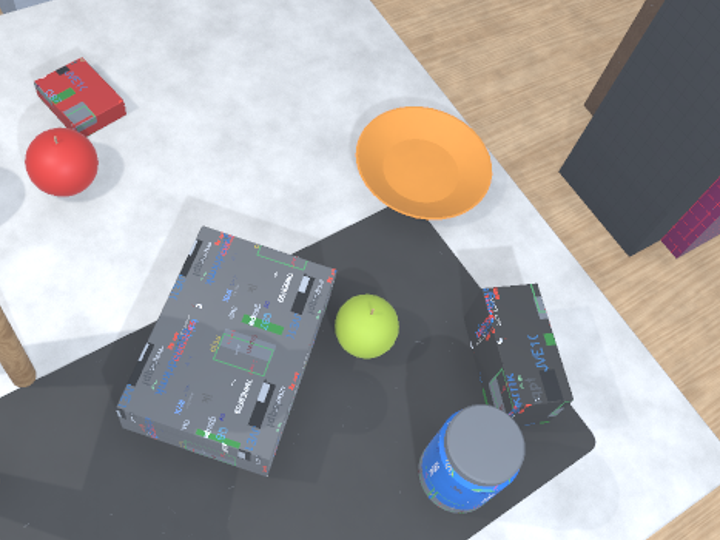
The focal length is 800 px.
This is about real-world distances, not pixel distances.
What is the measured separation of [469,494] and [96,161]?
542 millimetres

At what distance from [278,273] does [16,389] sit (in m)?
0.289

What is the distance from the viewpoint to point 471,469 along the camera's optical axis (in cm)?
71.9

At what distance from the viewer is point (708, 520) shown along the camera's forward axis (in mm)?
1603

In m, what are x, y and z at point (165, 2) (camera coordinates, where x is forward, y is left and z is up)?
(1.090, 0.269, 0.370)

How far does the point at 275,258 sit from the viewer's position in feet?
2.795

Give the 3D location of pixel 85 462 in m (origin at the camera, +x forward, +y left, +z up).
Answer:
(0.785, 0.269, -0.188)

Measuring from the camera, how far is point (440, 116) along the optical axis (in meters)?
1.034

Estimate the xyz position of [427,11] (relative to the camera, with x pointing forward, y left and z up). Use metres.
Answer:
(2.171, -0.186, 0.708)

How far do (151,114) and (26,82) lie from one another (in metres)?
0.162

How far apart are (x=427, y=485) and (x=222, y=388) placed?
22.4 cm

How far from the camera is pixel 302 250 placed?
934mm

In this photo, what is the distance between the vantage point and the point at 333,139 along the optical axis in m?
1.019

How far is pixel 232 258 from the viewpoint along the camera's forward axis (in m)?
0.844

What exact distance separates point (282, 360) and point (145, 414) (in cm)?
14.0

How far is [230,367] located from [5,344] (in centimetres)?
20.6

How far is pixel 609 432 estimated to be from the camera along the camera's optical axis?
884mm

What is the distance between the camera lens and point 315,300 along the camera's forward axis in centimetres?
83.6
